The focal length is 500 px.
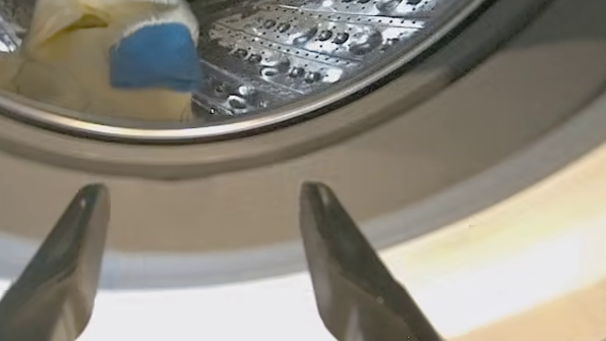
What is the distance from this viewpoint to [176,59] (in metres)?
0.33

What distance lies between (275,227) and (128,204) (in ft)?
0.22

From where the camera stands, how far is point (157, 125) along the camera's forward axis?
10.44 inches

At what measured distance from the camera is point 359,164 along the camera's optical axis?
0.767 ft

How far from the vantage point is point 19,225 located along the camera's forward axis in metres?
0.19

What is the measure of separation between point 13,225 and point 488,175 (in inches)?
7.22

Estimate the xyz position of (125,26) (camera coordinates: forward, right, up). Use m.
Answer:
(0.338, -0.127, 0.103)

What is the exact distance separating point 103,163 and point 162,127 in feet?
0.13

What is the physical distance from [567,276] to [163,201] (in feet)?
0.63

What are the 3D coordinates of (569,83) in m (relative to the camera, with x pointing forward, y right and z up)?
(0.185, 0.090, 0.030)

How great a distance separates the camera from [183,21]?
1.123 ft

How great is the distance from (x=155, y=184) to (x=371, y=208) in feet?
0.33

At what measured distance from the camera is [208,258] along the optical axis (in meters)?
0.21

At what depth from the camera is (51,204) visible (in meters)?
0.20

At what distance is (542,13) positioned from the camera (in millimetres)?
199

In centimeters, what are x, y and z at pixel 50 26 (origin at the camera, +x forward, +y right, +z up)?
(33.6, -18.6, 10.6)

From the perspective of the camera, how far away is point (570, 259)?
257 mm
